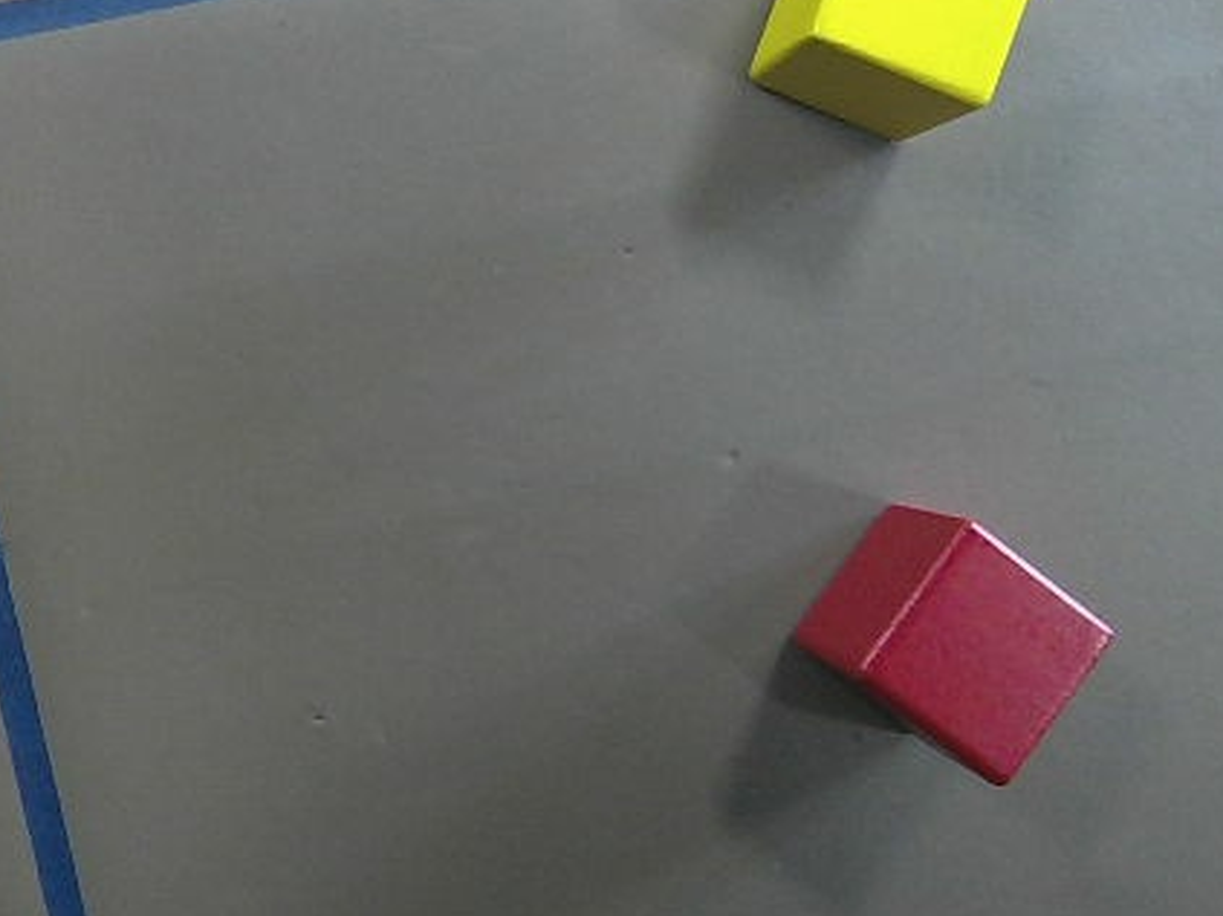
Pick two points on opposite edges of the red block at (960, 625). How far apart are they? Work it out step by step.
Actual size ~ 4.9 cm
Edge pixels: (898, 712), (1013, 552)
Size in pixels = sqrt((1013 - 898)**2 + (712 - 552)**2) = 197 px
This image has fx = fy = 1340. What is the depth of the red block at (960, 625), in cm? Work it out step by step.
Distance = focal length * actual size / size in pixels = 1340 * 4.9 / 197 = 33.3 cm
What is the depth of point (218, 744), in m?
0.365
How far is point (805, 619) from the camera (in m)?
0.376
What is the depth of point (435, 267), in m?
0.370
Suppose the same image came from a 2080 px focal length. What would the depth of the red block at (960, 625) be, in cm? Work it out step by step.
Distance = focal length * actual size / size in pixels = 2080 * 4.9 / 197 = 51.7 cm
